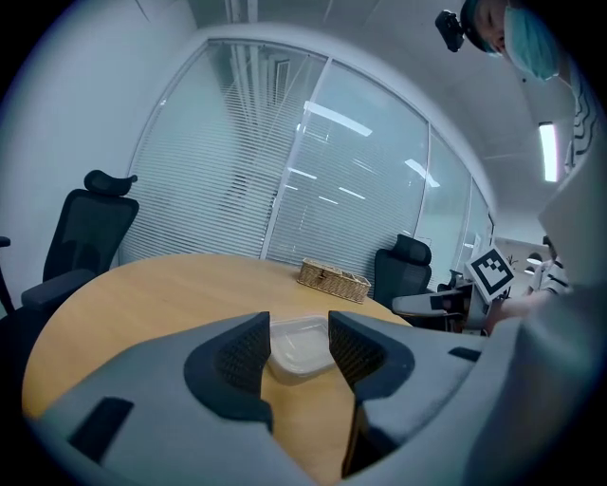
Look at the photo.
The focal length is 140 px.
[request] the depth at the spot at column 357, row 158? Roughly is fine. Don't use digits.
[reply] Eighty-seven centimetres.
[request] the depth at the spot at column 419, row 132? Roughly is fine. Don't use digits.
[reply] Ninety-five centimetres.
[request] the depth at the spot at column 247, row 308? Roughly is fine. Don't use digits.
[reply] Thirty-five centimetres.
